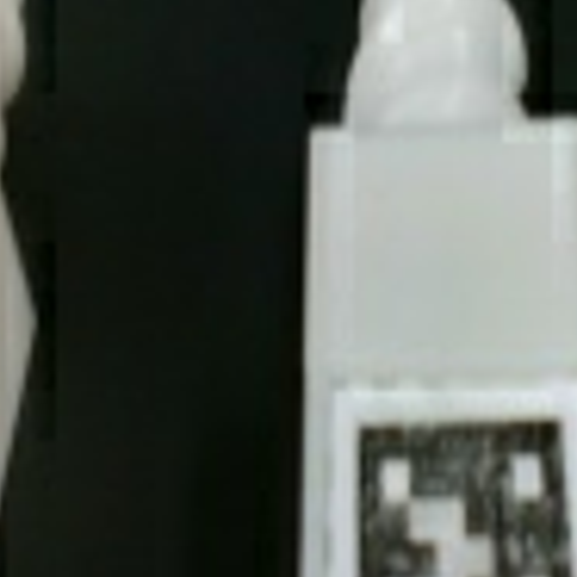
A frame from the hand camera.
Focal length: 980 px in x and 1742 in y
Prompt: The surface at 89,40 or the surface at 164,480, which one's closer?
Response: The surface at 164,480.

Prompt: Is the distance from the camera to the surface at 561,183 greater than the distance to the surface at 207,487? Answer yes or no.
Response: No.

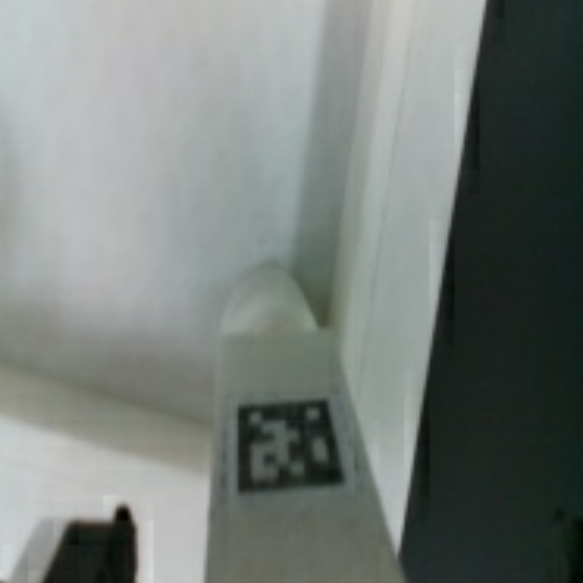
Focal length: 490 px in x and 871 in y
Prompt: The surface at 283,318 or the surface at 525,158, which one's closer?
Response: The surface at 283,318.

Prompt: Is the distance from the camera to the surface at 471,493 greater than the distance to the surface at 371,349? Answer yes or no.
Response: Yes.

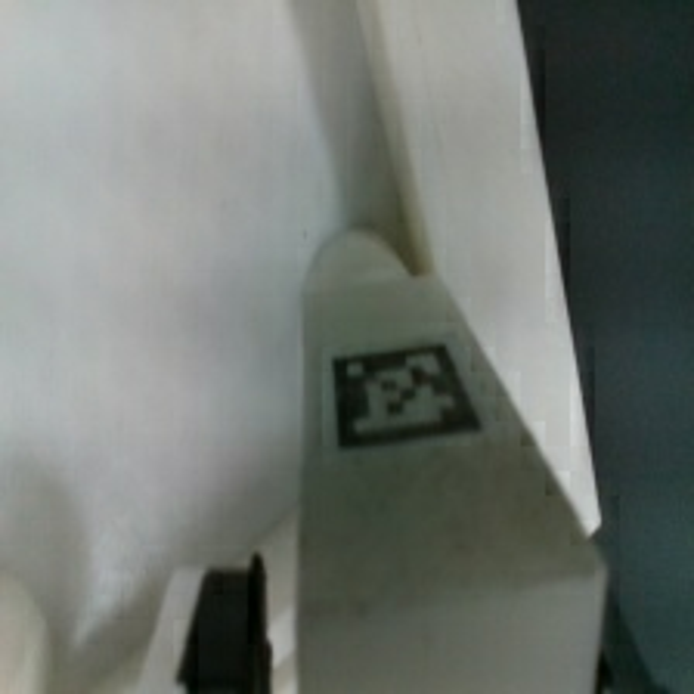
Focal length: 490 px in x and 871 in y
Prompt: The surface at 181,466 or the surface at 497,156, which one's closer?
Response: The surface at 497,156.

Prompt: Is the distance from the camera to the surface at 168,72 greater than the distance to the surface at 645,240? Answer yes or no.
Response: No.

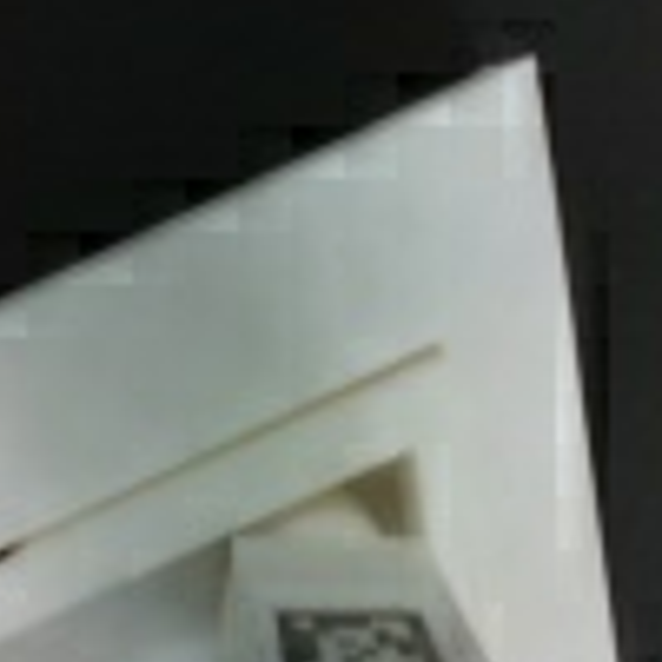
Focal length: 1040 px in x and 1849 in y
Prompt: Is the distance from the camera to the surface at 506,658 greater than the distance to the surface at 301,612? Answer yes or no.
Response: Yes.

